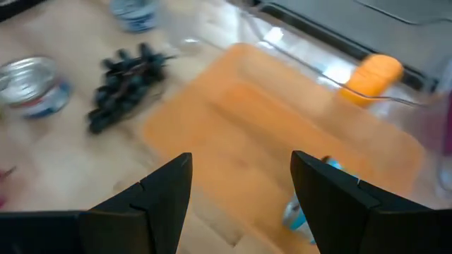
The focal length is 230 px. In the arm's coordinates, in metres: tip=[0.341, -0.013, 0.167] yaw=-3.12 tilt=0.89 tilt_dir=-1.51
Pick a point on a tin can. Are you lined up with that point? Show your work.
Tin can: at (35, 90)
Spot straight below the gripper: (240, 219)
Offset right in the image ≈ -0.267 m
Offset up in the image ≈ 0.150 m
Image right, in the arm's axes = (cos(yaw), sin(yaw)) = (cos(-3.12), sin(-3.12)) = (-1.000, -0.022)
Image up, in the arm's axes = (-sin(yaw), cos(yaw)) = (0.022, -1.000)
Move = offset right × image right + offset up × image up = -0.267 × (-1.000, -0.022) + 0.150 × (0.022, -1.000) = (0.270, -0.144) m
Goal = tip + move = (0.341, -0.013) + (0.270, -0.144) = (0.611, -0.157) m
Length of the move = √(0.270² + (-0.144)²) = 0.306 m
Lined up (within 0.02 m)? 0.306 ≥ 0.02, so no
